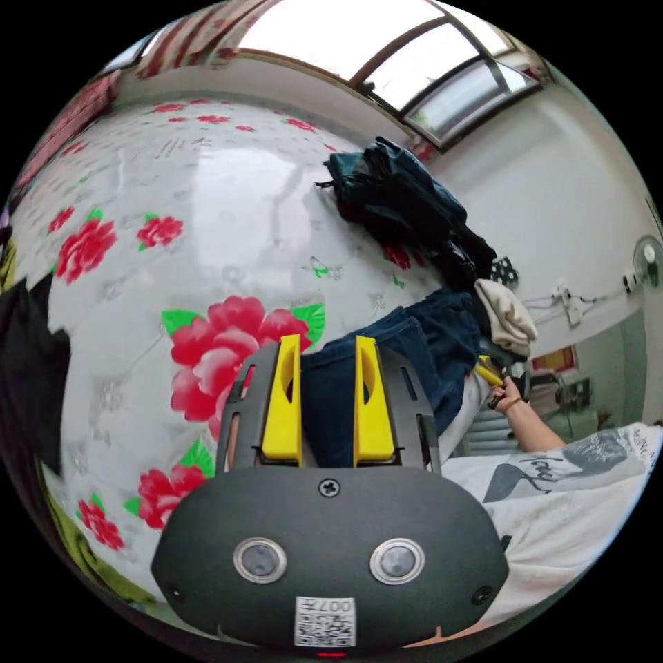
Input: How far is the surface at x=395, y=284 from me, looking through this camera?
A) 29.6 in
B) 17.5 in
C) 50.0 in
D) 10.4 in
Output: B)
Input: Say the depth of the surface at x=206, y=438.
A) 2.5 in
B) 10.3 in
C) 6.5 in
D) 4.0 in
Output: C)
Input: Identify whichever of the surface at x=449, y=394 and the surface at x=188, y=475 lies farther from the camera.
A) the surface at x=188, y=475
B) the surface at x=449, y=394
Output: B)
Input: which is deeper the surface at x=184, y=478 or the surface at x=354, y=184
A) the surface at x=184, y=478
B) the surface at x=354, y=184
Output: B)
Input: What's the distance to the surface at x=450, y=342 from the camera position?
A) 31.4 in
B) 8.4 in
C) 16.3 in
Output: C)
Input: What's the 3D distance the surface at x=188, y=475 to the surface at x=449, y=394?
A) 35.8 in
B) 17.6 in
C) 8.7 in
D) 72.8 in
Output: B)
